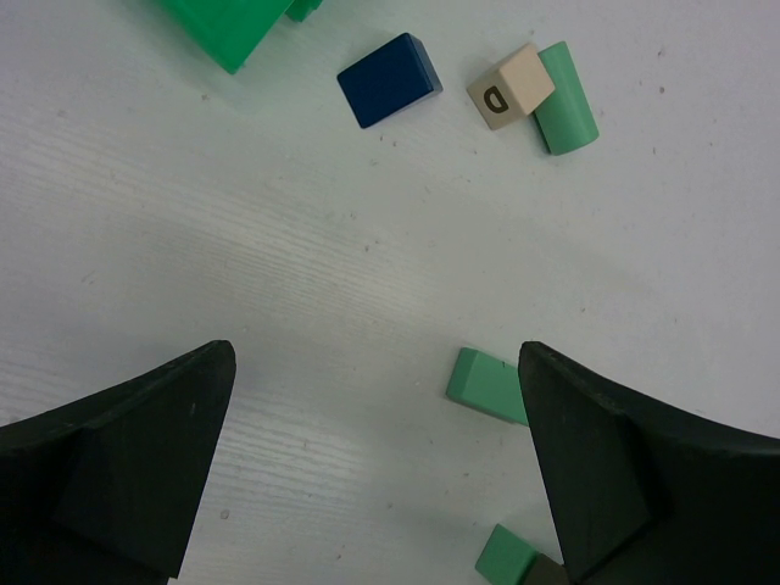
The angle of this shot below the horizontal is 63°.
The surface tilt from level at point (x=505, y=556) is 85°.
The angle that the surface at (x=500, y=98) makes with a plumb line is 5°.
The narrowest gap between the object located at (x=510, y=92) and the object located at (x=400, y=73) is 3.1 cm.
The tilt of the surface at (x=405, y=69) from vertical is 47°.
